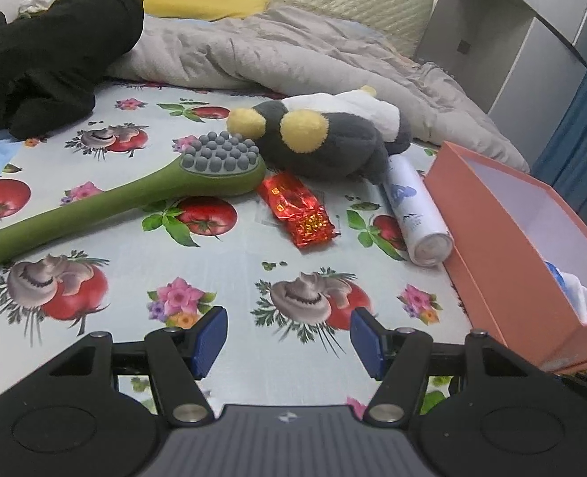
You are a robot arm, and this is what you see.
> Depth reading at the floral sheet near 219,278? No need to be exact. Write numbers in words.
thirty centimetres
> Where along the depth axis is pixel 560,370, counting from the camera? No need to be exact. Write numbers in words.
twenty-eight centimetres
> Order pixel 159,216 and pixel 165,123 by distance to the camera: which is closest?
pixel 159,216
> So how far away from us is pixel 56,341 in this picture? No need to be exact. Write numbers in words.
twenty centimetres
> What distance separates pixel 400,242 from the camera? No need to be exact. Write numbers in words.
forty-three centimetres
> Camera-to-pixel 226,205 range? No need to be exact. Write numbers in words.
thirty-eight centimetres
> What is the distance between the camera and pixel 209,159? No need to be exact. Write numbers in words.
thirty-six centimetres
